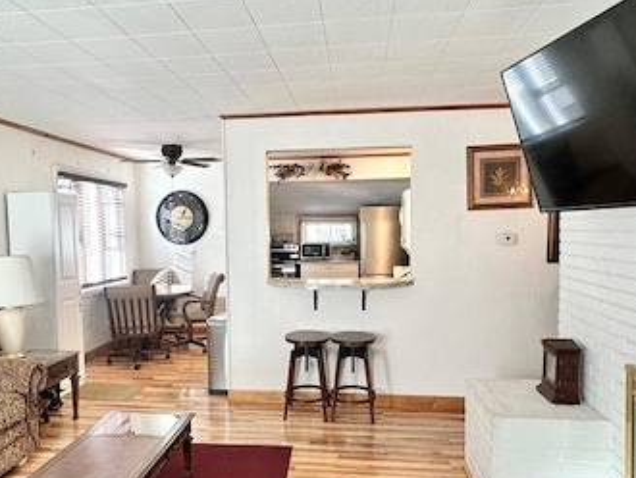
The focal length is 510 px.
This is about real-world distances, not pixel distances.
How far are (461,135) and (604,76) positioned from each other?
2.49 m

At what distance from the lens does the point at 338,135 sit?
4.40 m

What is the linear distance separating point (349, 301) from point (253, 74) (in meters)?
2.06

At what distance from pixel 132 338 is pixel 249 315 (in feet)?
7.18

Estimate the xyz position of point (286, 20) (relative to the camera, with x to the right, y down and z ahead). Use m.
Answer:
(-0.16, -1.05, 2.49)

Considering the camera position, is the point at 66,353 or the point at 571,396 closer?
the point at 571,396

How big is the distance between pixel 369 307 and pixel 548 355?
1.71 metres

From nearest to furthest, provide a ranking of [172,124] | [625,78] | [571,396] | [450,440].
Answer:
[625,78], [571,396], [450,440], [172,124]

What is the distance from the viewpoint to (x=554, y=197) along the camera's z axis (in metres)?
2.44

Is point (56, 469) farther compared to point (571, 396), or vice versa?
point (571, 396)

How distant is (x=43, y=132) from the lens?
499cm

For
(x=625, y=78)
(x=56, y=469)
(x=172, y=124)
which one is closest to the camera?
(x=625, y=78)

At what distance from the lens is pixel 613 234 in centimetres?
252

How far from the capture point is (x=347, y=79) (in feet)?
11.6

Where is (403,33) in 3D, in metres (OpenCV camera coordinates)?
(0.44, -1.06, 2.72)

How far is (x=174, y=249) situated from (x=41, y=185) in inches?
96.8

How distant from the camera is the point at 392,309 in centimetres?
437

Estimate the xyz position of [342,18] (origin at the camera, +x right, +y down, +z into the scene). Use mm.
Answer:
(107, -1055, 2496)

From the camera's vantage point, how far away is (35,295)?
3791 millimetres

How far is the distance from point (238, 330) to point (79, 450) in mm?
2084

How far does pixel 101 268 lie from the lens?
647 centimetres

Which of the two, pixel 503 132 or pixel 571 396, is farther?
pixel 503 132

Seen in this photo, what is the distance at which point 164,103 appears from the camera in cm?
397
